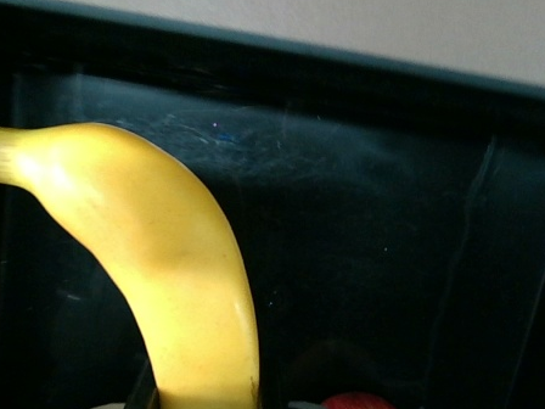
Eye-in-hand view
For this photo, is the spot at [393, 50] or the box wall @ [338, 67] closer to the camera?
The box wall @ [338, 67] is closer.

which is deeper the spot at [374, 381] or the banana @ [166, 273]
I'd go with the spot at [374, 381].

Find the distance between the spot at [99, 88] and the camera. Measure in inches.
Maybe 9.2 in.

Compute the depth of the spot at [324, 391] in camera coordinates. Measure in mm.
Its depth is about 275 mm.

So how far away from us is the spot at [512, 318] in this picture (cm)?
Somewhere near 27.4 cm.

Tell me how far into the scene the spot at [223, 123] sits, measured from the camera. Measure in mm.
Approximately 241 mm.

